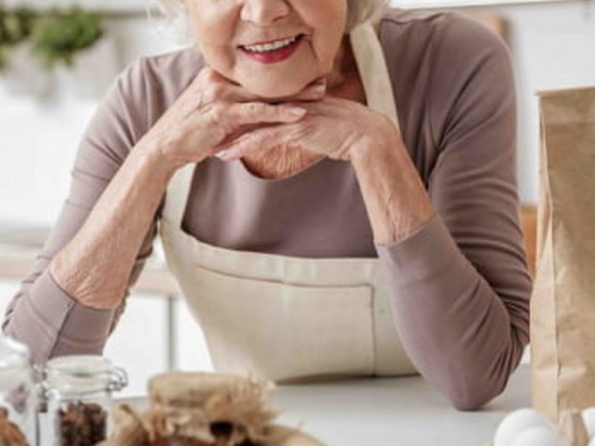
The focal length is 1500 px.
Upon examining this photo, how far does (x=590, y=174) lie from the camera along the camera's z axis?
139 cm

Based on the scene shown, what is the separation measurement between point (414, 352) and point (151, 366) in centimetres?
160

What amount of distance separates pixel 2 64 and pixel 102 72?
282mm

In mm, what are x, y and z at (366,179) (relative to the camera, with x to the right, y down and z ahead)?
(76, -49, 1681)

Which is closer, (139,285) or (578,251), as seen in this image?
(578,251)

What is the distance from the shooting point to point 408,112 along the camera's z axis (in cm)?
187

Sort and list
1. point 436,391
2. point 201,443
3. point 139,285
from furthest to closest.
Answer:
1. point 139,285
2. point 436,391
3. point 201,443

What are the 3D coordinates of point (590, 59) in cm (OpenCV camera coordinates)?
(62, -35, 322)

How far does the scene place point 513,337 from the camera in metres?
1.71

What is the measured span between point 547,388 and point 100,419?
17.4 inches

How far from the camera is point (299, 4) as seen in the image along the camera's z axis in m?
1.76

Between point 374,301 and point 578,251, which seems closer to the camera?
point 578,251

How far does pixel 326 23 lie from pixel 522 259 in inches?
14.2

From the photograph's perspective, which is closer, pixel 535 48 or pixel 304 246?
pixel 304 246

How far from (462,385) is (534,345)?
0.17 meters

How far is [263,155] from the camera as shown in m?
1.95

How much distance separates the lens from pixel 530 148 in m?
3.26

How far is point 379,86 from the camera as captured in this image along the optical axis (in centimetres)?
189

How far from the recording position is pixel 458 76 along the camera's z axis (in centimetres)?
187

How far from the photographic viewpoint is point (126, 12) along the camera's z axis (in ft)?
12.5

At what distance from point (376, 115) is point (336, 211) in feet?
0.67

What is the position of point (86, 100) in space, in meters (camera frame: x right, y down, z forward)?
(-0.55, -0.32, 3.89)

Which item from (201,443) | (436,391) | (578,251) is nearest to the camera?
(201,443)
